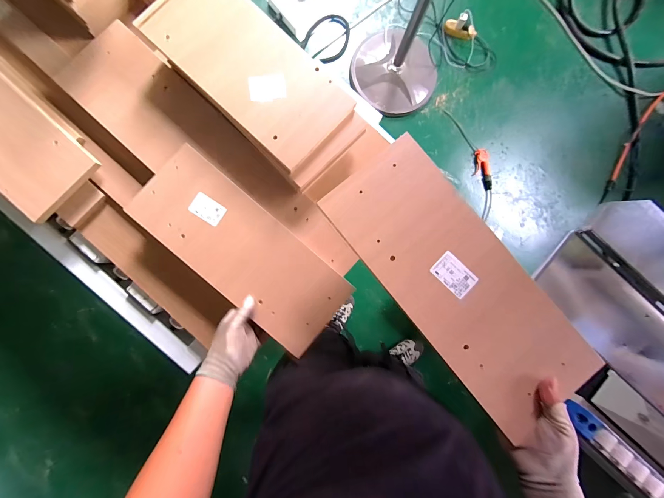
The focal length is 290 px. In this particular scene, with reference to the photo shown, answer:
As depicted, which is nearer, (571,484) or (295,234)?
(571,484)

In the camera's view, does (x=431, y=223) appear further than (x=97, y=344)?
No

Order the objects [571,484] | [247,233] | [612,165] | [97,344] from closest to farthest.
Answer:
[571,484], [247,233], [97,344], [612,165]

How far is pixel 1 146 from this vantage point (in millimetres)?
550

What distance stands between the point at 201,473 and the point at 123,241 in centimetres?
46.5

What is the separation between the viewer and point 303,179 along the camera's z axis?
526 millimetres

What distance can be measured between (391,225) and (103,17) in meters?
0.736

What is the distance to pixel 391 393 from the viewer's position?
395mm

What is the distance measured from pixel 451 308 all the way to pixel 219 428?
0.372 metres

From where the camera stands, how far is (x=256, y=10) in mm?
531

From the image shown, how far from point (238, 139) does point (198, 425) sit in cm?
49.0

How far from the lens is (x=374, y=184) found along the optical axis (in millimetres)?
420

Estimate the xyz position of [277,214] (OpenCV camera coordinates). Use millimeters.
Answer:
(-109, -68, 571)

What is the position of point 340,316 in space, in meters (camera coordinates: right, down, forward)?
(0.037, 0.308, 1.325)

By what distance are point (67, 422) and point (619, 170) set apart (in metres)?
2.938

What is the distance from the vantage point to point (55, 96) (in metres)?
0.608

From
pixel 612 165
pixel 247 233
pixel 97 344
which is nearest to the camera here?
pixel 247 233

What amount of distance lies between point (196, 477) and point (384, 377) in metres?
0.268

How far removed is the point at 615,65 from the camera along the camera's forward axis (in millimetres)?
1500

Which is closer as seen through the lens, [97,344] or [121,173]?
[121,173]

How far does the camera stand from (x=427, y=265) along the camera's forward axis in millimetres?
411

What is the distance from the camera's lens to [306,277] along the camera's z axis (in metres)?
0.559

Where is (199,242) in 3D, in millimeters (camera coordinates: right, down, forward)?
(-249, -12, 541)
